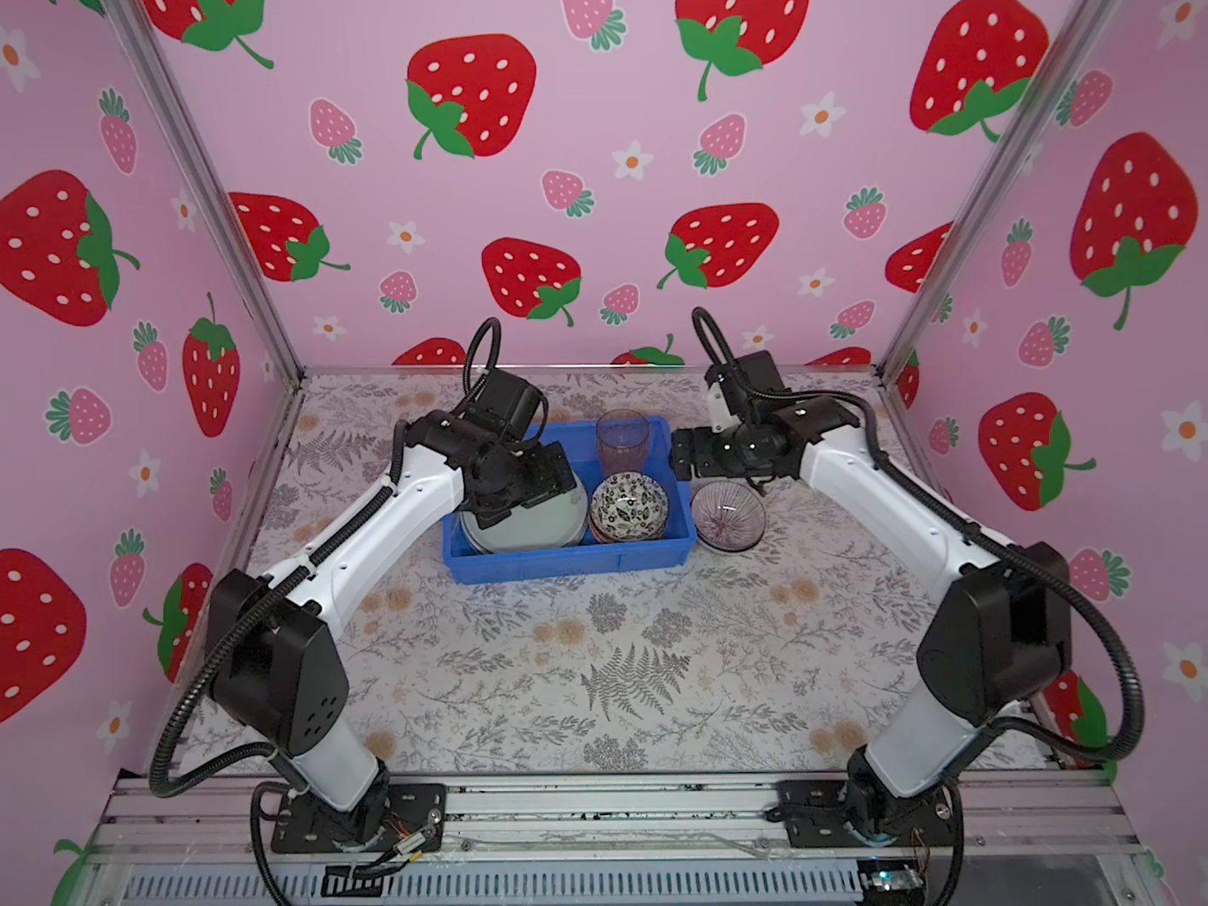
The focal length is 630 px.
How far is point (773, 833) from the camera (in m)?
0.75
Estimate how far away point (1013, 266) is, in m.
0.94
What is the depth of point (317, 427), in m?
1.16
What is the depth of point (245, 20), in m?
0.81
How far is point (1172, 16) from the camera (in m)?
0.70
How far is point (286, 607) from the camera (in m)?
0.47
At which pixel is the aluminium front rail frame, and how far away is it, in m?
(156, 841), 0.744 m
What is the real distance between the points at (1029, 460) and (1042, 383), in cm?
11.1
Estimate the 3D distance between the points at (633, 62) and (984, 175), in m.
0.57
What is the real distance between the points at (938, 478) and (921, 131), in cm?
59.0
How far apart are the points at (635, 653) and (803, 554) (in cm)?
31.8
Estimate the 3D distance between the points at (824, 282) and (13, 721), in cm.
127.4
